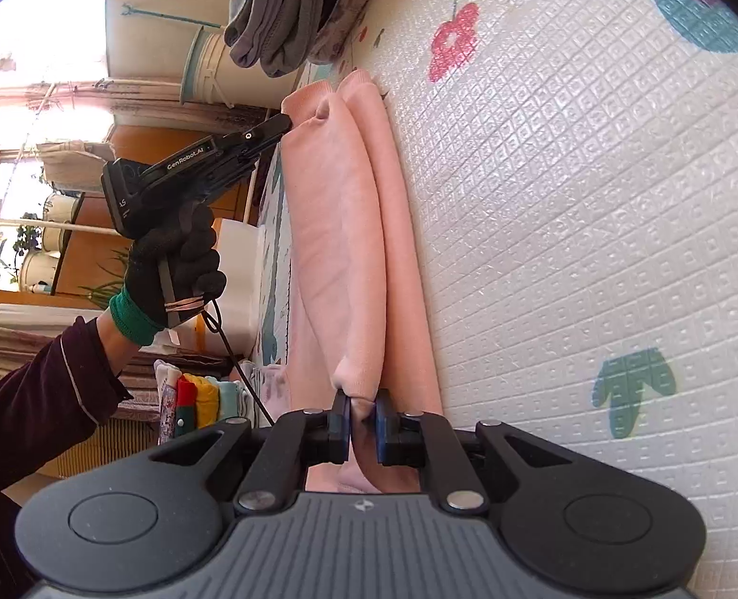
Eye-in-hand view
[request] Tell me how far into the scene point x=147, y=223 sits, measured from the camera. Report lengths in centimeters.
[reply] 28.2 cm
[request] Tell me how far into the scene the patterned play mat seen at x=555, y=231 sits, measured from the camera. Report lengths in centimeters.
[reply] 9.8 cm
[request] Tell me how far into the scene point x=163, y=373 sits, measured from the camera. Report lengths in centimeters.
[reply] 66.7 cm
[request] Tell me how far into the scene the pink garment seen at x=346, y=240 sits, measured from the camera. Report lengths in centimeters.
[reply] 17.9 cm
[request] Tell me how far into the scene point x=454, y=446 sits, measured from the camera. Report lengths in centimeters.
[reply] 7.6 cm
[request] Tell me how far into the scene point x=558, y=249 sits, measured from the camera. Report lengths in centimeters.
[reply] 9.7 cm
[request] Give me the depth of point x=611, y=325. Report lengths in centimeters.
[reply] 7.7 cm
